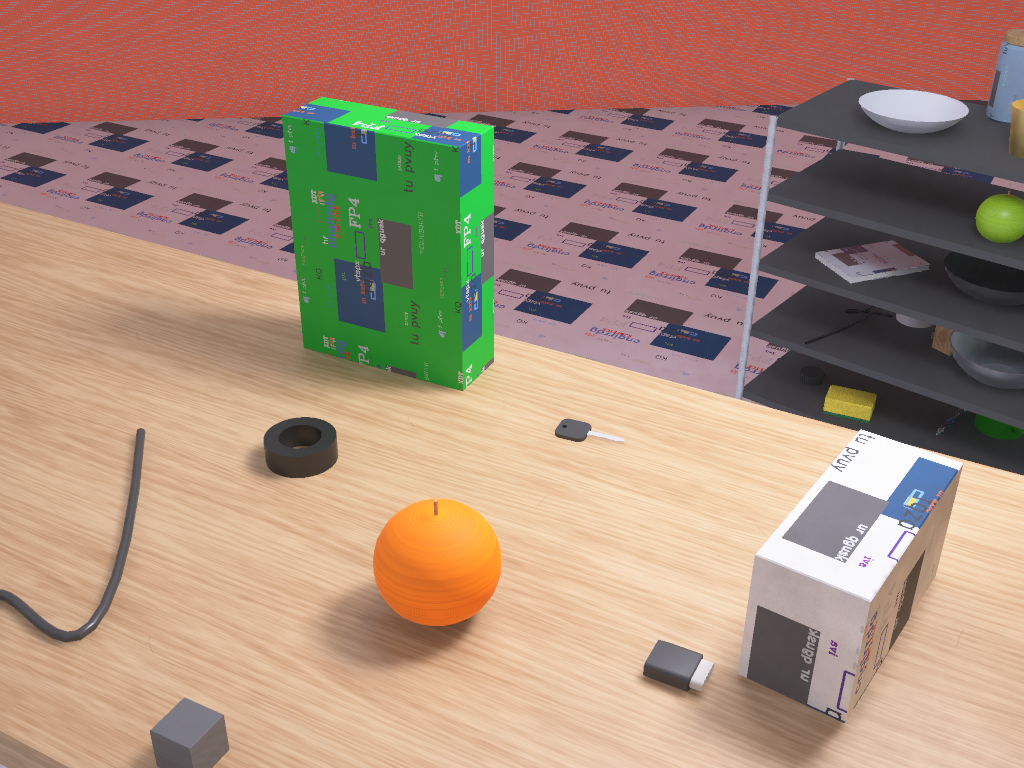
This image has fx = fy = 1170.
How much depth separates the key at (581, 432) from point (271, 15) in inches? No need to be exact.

Around 126 inches

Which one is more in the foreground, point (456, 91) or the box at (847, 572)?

The box at (847, 572)

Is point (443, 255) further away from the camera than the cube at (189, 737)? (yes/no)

Yes

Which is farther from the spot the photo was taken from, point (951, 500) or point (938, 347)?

Point (938, 347)

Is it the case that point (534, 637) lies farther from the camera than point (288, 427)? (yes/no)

No

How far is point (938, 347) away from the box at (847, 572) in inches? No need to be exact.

Around 67 inches

